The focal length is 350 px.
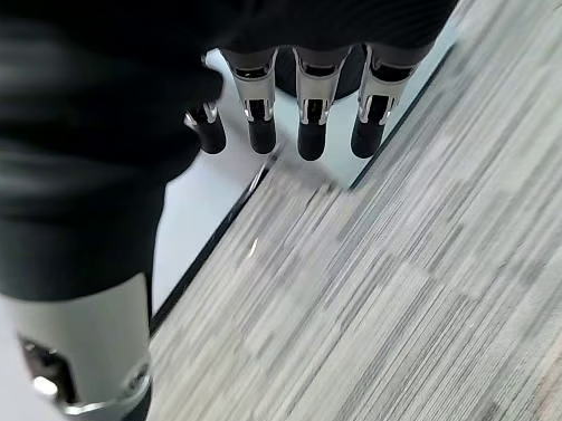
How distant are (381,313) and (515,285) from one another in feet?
0.860

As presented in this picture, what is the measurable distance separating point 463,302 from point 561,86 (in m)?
0.500

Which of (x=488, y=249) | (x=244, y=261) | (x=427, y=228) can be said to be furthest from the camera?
(x=244, y=261)

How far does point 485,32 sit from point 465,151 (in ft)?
1.268

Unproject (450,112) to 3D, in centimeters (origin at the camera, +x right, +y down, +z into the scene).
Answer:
(43.3, -24.9, 90.7)

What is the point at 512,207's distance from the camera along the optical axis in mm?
678

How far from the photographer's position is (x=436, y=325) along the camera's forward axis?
0.662m

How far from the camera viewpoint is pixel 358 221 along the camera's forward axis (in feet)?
3.098

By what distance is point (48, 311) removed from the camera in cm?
6.5

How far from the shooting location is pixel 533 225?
63.4 centimetres

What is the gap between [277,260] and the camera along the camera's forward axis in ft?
3.608

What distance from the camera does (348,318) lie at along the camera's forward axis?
2.659 feet

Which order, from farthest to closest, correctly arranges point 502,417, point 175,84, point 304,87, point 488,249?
point 488,249, point 502,417, point 304,87, point 175,84

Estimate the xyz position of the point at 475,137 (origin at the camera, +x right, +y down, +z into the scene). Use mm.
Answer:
(449, -166, 816)

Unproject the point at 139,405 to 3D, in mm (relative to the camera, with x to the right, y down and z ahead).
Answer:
(-35, 48, 84)

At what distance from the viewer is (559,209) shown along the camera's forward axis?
61.9 centimetres

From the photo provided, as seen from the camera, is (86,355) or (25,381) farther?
(25,381)

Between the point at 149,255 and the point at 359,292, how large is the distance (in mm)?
804

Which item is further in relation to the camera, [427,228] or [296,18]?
[427,228]

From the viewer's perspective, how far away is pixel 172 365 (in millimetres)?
1224

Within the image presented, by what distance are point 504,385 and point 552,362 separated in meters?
0.079

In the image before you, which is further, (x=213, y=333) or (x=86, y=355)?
(x=213, y=333)

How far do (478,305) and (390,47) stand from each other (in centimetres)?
65.8
